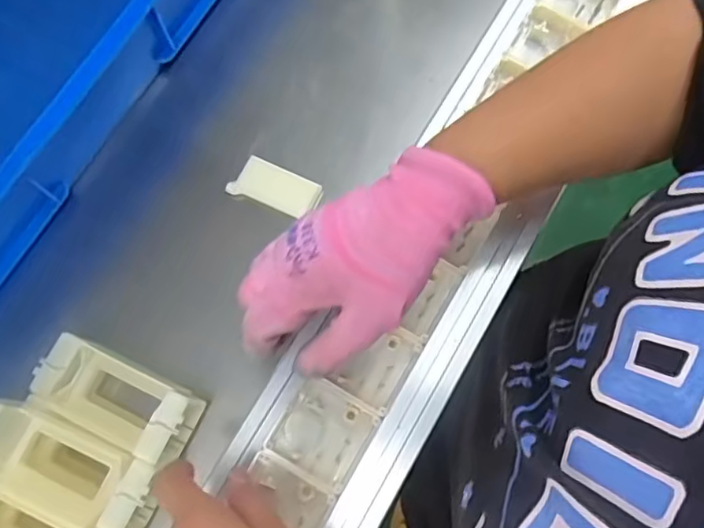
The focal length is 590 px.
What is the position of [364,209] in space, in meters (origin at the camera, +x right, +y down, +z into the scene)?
(0.006, -0.027, 0.295)

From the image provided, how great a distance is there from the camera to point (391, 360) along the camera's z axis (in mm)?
363

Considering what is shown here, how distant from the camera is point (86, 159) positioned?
0.552m

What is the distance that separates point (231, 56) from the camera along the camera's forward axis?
58.3 centimetres

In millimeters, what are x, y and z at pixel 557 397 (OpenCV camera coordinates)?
(85, 55, 246)

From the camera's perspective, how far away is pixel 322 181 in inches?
22.61

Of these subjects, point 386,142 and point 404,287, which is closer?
point 404,287

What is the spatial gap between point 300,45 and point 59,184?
0.262 meters

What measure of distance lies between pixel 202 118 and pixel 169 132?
3.5 cm

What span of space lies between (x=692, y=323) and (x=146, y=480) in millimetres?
347

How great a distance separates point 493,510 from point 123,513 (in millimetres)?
267

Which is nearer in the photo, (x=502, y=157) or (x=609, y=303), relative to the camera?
(x=609, y=303)

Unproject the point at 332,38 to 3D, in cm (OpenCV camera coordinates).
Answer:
(-1.9, -22.4, 59.0)

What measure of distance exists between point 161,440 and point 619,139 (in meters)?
0.342

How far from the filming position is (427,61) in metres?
0.579

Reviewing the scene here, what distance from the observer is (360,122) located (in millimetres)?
566

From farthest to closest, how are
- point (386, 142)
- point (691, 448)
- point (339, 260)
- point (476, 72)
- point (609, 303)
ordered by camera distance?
point (386, 142), point (476, 72), point (339, 260), point (609, 303), point (691, 448)

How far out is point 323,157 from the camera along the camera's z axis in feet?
1.885

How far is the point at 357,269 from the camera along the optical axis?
286 millimetres

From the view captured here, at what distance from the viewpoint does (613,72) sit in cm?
30.0

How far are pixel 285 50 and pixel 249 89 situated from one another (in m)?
0.052

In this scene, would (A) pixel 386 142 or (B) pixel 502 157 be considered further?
(A) pixel 386 142

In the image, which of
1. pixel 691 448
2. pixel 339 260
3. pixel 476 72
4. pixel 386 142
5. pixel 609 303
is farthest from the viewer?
pixel 386 142
